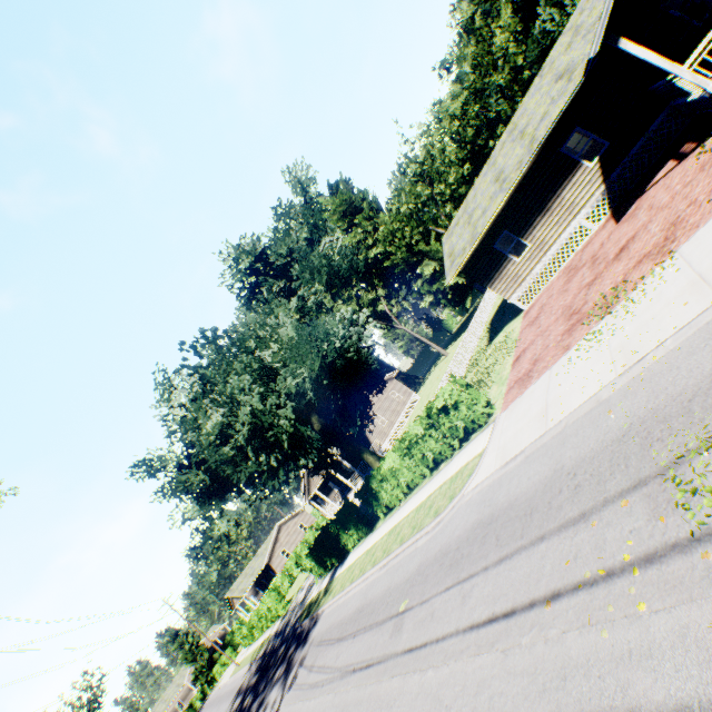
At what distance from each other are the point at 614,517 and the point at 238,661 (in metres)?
58.3

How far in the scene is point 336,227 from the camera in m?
52.2

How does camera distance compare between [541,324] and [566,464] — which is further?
[541,324]

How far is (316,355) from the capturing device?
47.0 ft

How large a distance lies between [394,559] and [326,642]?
203 inches

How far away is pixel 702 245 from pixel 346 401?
1524cm

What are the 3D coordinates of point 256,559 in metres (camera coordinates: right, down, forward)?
(-16.16, 32.95, 57.78)

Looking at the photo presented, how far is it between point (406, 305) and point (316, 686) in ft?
136

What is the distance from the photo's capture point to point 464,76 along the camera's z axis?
7512 cm

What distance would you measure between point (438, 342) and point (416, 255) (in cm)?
3585

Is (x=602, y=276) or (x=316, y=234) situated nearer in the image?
(x=602, y=276)

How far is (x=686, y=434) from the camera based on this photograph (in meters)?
4.96

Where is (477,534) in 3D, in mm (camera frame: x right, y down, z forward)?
(2973, 4357, 8688)

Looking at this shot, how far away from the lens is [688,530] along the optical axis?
13.6 ft

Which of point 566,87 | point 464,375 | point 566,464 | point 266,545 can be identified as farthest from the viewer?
point 266,545

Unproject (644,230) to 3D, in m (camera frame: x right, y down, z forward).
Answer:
(9.11, -3.95, 11.23)

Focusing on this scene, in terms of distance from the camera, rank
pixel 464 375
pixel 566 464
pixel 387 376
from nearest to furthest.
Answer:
pixel 566 464 < pixel 464 375 < pixel 387 376

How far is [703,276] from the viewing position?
6.81 m

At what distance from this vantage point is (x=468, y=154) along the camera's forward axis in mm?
52156

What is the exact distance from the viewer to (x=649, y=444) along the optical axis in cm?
549

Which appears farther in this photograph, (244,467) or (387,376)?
(387,376)

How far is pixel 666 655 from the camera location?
3547 millimetres

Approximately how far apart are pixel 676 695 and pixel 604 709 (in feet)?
2.72
